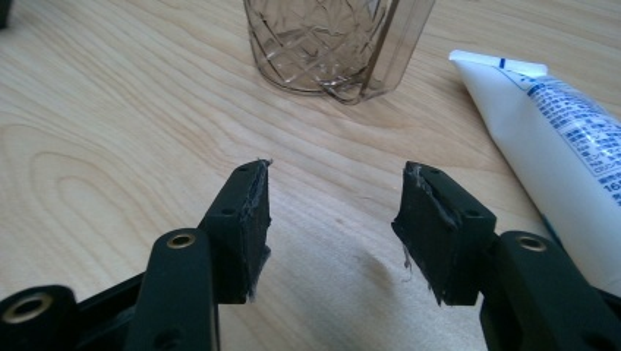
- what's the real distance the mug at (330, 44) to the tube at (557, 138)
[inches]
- Roughly 4.0 inches.
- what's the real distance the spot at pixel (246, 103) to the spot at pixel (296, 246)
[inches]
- Roughly 3.4 inches.
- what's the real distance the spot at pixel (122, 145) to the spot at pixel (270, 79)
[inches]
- Roughly 3.2 inches.
